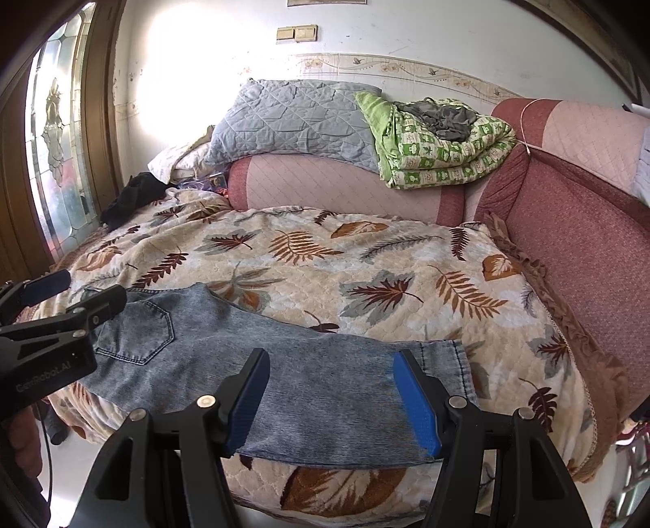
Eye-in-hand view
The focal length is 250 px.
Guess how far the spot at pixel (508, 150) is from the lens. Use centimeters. Roughly 53.4 cm from the viewpoint.
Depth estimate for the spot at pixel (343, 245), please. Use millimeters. 545 mm or so.
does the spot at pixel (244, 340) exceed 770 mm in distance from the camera no
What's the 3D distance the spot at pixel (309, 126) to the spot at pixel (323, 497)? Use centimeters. About 82.0 cm apart.
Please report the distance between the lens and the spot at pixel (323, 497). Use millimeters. The spot at pixel (323, 497) sits about 188 mm away.
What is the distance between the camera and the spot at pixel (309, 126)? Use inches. About 24.7 in.
